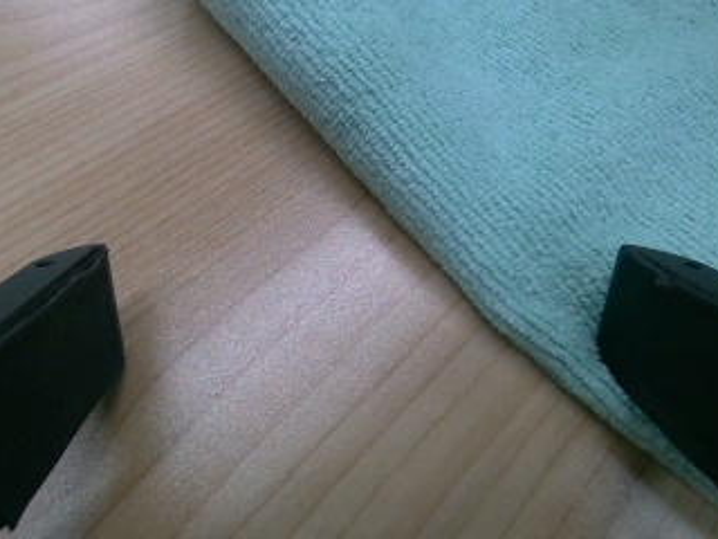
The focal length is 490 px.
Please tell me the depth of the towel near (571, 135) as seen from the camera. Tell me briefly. From the lens, the towel near (571, 135) is about 4.2 in away.
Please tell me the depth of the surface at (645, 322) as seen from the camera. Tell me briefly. From the lens, the surface at (645, 322) is about 3.1 in away.
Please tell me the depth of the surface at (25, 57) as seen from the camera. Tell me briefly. From the lens, the surface at (25, 57) is about 4.7 in away.
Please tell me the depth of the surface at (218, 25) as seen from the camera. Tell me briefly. From the lens, the surface at (218, 25) is about 5.1 in away.
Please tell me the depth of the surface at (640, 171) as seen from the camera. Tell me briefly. From the lens, the surface at (640, 171) is about 4.1 in away.
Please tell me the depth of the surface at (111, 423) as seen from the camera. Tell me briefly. From the lens, the surface at (111, 423) is about 3.4 in away.
